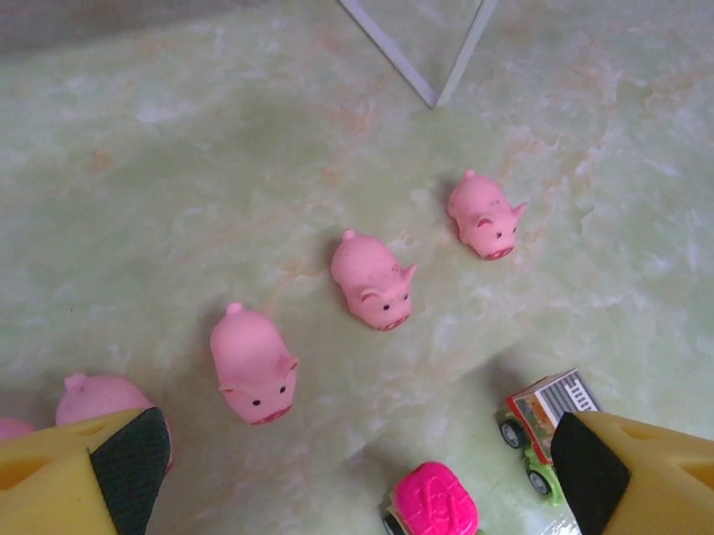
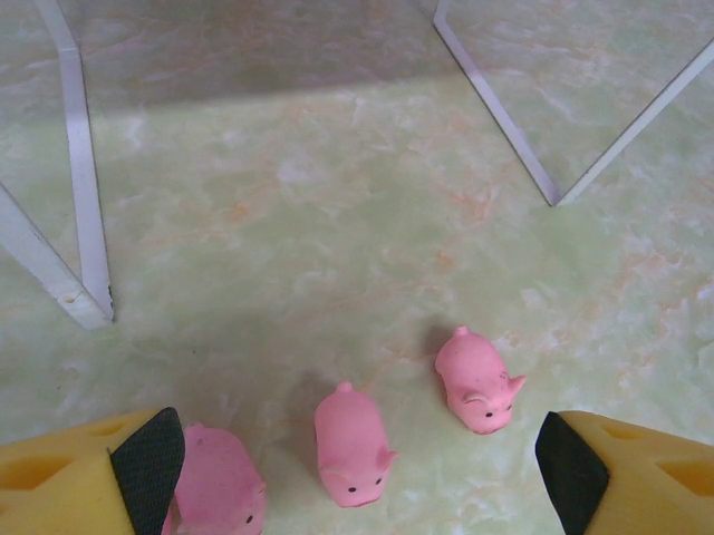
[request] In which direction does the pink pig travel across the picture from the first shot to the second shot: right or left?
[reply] left
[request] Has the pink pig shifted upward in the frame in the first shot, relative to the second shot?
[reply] yes
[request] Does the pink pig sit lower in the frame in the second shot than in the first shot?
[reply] yes
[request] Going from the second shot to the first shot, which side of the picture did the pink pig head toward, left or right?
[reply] right
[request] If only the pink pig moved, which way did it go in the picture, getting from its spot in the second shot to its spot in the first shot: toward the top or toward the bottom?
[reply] toward the top
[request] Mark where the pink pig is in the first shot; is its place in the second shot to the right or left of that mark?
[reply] left
